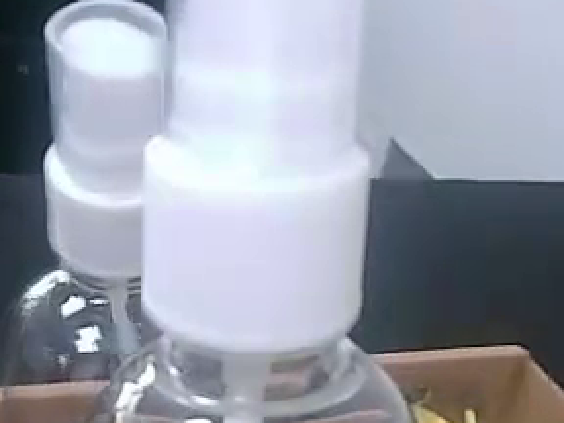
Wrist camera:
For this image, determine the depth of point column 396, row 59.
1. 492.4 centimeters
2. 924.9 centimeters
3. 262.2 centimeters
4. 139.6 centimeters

4

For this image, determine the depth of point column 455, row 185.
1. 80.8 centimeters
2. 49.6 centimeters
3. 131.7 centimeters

2

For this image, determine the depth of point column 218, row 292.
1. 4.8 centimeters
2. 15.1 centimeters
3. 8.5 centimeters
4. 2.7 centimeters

3

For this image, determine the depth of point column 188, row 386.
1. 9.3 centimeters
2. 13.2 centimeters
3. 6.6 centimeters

1

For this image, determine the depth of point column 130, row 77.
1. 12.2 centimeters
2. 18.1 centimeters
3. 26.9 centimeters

1

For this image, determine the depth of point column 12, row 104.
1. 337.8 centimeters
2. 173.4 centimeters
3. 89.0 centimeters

2

